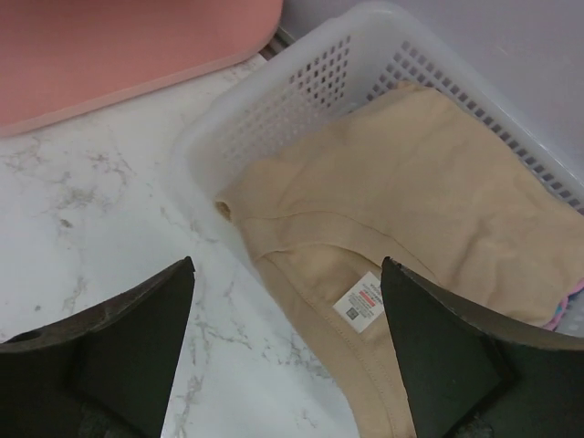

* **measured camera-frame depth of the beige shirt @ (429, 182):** 293 mm
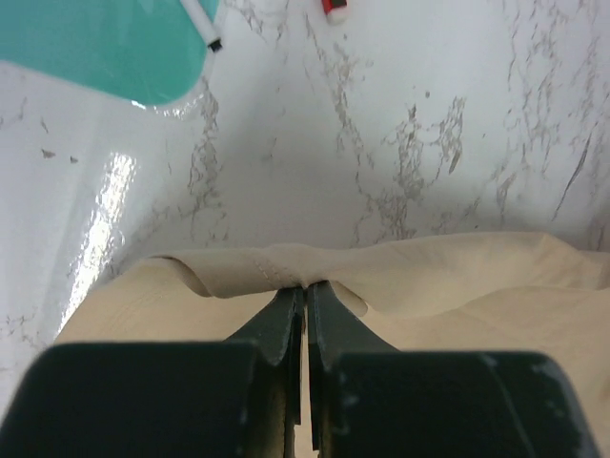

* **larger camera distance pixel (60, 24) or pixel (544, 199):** pixel (544, 199)
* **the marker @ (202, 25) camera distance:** 226 mm
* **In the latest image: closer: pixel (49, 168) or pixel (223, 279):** pixel (223, 279)
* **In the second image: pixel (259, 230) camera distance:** 275 mm
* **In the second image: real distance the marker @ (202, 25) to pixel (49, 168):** 128 mm
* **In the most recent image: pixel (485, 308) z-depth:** 312 mm
